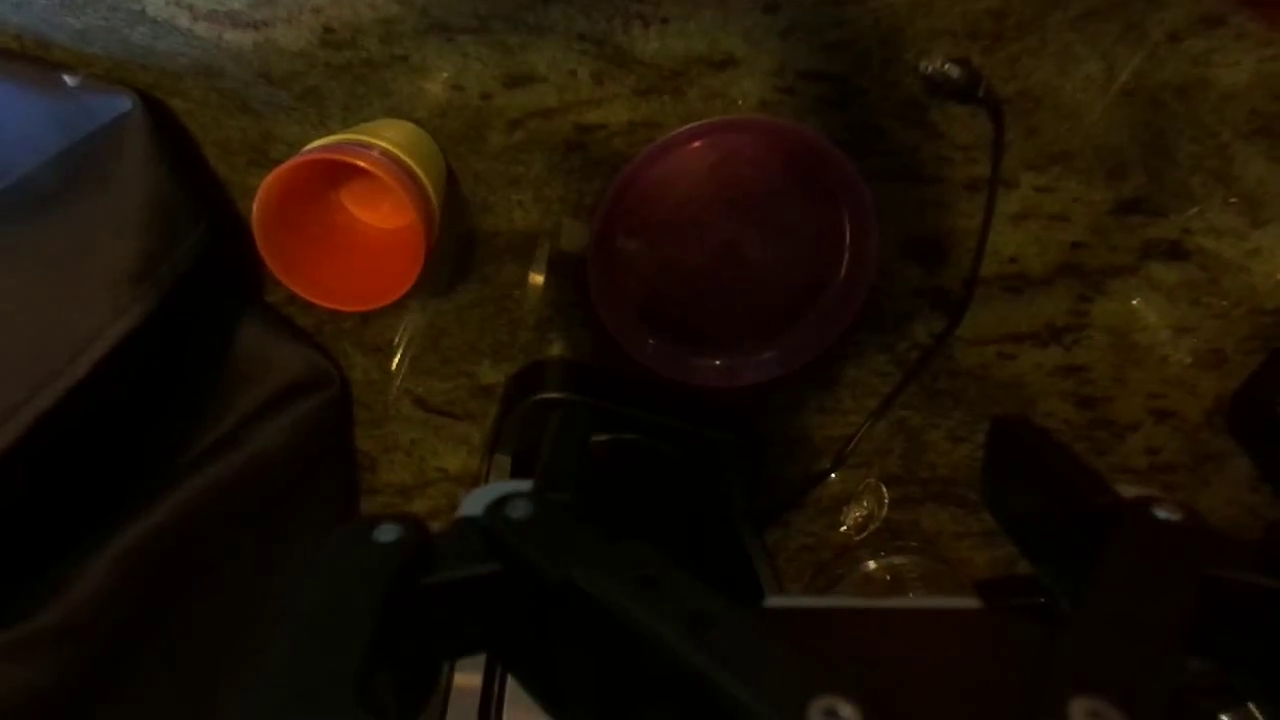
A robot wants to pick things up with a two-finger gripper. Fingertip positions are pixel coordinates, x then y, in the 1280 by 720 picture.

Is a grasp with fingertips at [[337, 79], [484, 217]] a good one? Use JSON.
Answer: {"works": false, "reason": "slips"}

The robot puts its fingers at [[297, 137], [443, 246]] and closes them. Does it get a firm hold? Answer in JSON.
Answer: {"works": true}

